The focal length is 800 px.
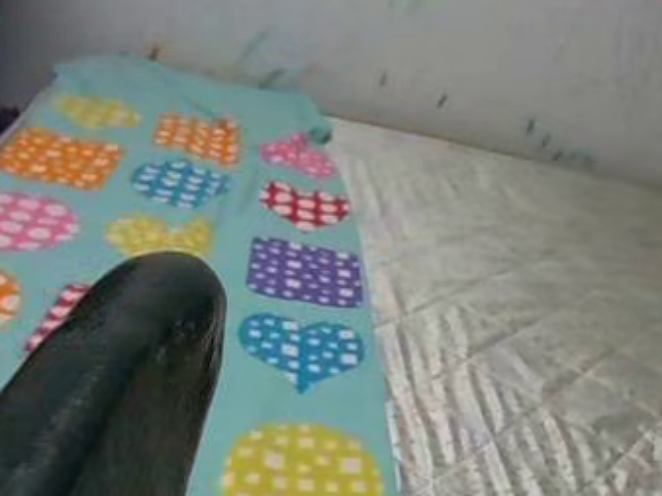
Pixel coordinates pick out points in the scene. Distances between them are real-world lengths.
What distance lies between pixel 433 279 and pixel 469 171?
16.64 inches

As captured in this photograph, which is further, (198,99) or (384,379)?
(198,99)

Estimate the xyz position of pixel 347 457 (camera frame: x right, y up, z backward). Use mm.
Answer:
(15, -173, -656)

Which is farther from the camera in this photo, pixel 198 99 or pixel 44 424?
pixel 198 99

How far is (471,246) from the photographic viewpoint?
1.08 meters

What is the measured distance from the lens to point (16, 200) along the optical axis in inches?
35.63

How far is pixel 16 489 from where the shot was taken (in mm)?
61

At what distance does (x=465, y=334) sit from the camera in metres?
0.87

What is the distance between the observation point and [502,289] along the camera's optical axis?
3.223 ft

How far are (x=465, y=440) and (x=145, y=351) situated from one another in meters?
0.67

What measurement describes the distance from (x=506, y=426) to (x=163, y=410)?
2.291 feet

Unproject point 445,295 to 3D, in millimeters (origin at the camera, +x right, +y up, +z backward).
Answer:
(139, -56, -941)

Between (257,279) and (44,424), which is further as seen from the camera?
(257,279)

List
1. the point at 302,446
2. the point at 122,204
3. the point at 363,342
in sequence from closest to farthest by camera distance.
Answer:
the point at 302,446 → the point at 363,342 → the point at 122,204

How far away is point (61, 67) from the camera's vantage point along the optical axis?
1270 mm

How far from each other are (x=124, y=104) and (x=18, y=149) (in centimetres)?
22.8

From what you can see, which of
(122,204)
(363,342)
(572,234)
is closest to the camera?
(363,342)

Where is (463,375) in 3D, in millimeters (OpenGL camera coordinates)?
(135, -129, -796)

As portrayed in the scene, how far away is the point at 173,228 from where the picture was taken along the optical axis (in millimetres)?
933

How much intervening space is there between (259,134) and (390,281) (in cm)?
40.0

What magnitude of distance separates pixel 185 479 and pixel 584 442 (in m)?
0.71

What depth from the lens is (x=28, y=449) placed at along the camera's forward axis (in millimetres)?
64

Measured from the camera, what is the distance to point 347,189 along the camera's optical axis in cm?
115.2
